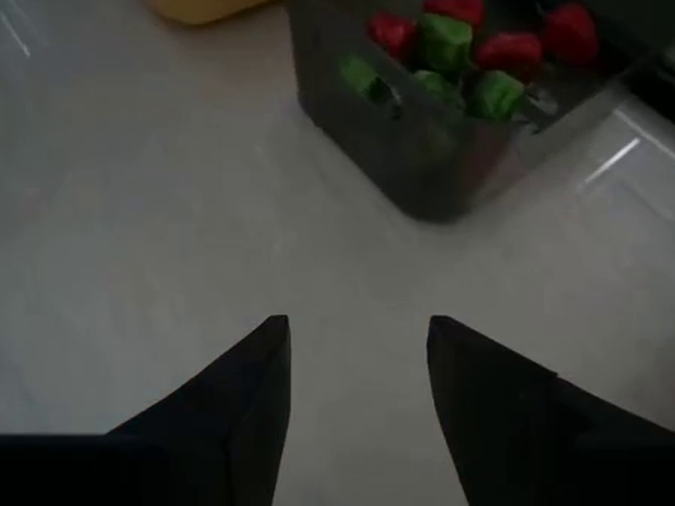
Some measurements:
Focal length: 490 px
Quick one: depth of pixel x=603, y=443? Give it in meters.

around 0.056 m

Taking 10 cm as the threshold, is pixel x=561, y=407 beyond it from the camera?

no

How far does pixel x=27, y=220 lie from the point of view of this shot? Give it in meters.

around 0.225 m

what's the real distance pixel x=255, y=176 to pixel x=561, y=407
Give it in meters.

around 0.207 m

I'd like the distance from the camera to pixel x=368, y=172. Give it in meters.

around 0.253 m

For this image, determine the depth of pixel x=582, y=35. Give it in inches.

around 11.6 in

